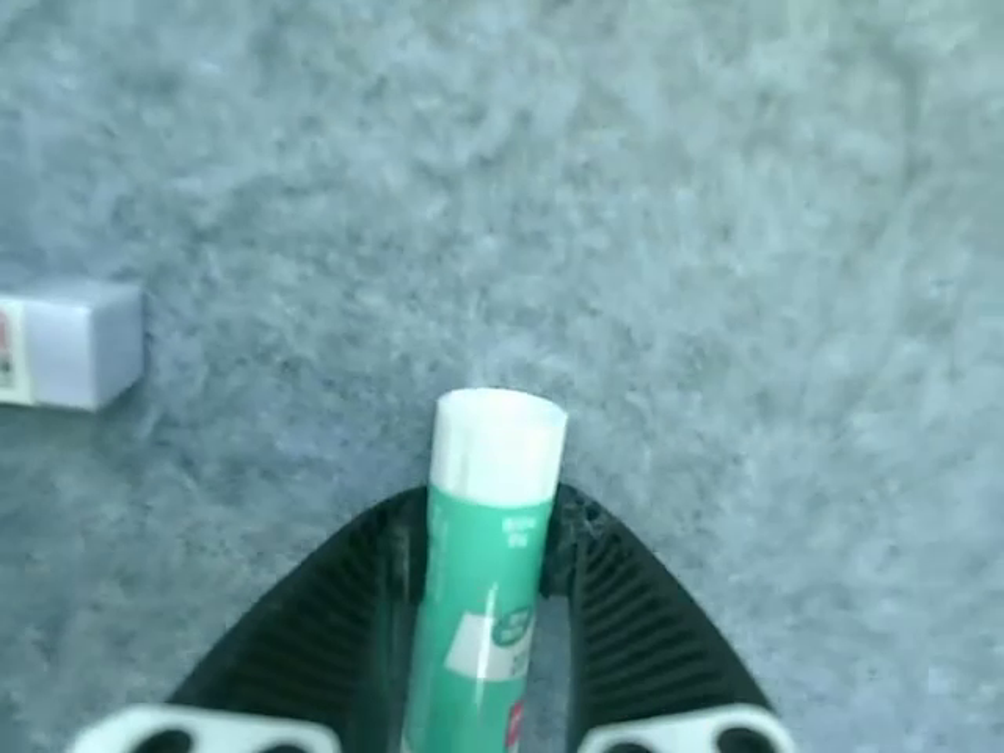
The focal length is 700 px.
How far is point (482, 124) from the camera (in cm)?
10.2
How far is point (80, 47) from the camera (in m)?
0.100
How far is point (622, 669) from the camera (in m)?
0.085
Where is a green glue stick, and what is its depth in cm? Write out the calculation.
Position in the image: (488, 587)
Edge pixels: (427, 568), (538, 580)
Size in pixels = √((538 − 427)² + (580 − 568)²) = 112 px
Physical size ≈ 1.7 cm
Depth = focal length × physical size ÷ size in pixels = 700 × 1.7 ÷ 112 = 10.6 cm
